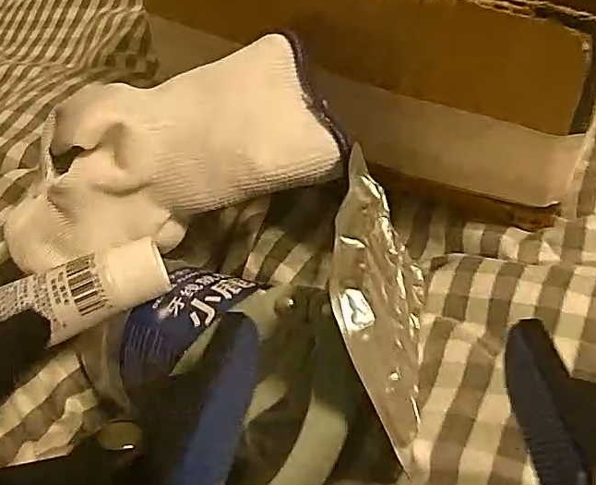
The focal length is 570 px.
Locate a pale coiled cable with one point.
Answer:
[309, 461]

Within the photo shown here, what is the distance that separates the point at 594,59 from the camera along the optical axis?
16.4 cm

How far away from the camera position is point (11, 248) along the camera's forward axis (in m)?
0.183

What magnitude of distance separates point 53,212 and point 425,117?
144 mm

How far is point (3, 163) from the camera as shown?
261mm

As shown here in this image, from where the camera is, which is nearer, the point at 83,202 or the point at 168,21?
the point at 83,202

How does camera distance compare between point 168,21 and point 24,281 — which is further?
point 168,21

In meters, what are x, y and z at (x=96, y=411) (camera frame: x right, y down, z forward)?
(-0.077, 0.064, 0.200)

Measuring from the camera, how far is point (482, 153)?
0.709 feet

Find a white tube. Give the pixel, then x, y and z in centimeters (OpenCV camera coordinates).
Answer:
(32, 299), at (-8.6, 2.0, 17.0)

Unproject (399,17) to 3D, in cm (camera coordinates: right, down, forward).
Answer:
(3.4, -7.9, 18.6)

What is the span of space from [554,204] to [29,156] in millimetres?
248

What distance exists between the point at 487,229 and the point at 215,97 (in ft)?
0.426

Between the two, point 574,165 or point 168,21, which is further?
point 168,21

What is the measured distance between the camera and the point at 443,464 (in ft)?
0.505

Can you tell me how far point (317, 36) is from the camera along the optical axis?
211mm

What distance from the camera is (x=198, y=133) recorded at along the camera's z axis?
19.0 cm

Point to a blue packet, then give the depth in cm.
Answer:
(190, 309), 17.7 cm

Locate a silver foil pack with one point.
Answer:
(377, 309)

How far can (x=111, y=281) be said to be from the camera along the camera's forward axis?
17.4 centimetres

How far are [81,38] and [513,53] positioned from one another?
0.341m

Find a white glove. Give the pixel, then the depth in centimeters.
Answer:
(190,141), 18.9 centimeters
